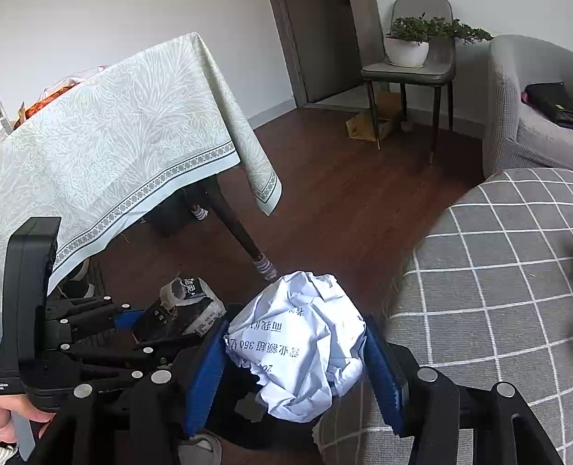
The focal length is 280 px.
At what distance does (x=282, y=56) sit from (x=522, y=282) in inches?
92.20

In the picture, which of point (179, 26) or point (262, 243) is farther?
point (179, 26)

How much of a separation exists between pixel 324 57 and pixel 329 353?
8.536ft

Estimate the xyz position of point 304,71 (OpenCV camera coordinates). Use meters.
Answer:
(0.139, -1.358, 2.080)

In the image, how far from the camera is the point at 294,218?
3.604ft

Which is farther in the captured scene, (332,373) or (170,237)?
(170,237)

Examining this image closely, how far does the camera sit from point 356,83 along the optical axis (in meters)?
2.442

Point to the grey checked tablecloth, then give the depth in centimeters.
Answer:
(523,306), 12.5 centimeters

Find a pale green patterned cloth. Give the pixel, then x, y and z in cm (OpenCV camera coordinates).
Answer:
[111, 136], at (-29.8, -16.7, 39.5)

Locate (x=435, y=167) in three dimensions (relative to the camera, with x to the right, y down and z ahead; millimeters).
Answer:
(688, -312, 1149)

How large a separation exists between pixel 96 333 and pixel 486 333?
0.284m

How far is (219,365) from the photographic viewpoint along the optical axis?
0.320 feet

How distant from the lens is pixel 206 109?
0.473 m

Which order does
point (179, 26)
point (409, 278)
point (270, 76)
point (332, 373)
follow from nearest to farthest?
point (332, 373)
point (409, 278)
point (179, 26)
point (270, 76)

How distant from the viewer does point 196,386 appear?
2.91 inches

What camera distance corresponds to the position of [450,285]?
154 millimetres

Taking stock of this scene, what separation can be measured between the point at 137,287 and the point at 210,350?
1113 millimetres

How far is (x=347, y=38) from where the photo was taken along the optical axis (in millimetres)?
2166

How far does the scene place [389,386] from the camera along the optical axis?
72 millimetres
